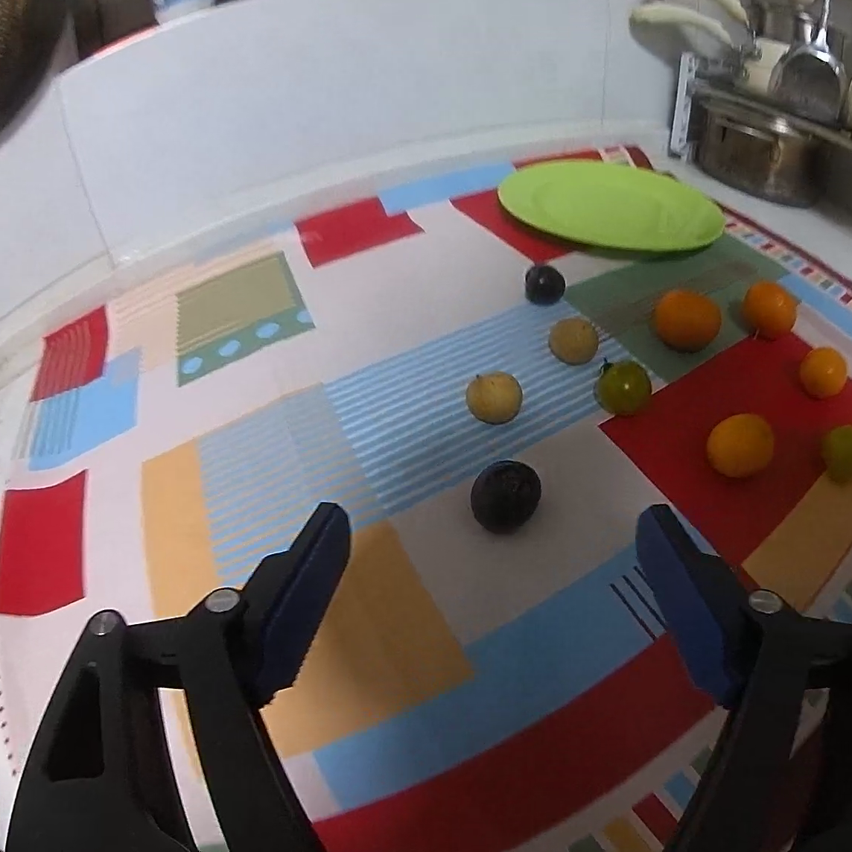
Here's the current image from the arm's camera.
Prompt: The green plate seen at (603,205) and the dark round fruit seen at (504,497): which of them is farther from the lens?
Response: green plate

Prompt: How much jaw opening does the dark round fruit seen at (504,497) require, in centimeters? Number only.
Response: 3.1

